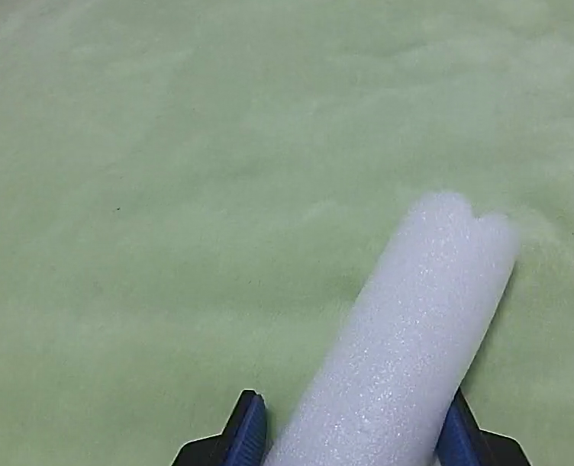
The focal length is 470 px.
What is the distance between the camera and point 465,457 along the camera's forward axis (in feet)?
0.27

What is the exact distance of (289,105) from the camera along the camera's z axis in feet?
0.69

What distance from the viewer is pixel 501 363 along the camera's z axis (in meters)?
0.12

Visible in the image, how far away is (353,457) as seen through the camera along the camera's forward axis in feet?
0.30

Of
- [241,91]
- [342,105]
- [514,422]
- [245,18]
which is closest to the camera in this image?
[514,422]

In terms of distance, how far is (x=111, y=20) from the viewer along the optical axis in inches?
14.61

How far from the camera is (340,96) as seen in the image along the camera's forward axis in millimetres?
208

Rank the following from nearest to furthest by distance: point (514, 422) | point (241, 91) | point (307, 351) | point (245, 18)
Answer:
point (514, 422) < point (307, 351) < point (241, 91) < point (245, 18)

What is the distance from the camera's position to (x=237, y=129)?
0.21m

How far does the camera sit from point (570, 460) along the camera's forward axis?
9.2cm

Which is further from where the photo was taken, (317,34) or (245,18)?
(245,18)

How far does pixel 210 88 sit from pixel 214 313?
13.7cm

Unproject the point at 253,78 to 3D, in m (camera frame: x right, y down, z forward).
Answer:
(-0.019, -0.080, 0.235)

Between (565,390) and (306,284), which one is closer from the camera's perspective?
(565,390)

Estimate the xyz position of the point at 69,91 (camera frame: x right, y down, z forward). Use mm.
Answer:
(-154, -101, 294)

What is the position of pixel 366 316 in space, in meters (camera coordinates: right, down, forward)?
(0.020, 0.021, 0.119)

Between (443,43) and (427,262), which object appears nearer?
(427,262)

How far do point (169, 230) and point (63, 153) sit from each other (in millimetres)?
111

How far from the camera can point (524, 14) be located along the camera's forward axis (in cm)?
23.2

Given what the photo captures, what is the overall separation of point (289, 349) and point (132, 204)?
0.334ft

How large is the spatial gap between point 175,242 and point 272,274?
4.3 centimetres

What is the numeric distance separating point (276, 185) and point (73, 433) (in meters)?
0.12

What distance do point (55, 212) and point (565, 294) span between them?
21.5 centimetres
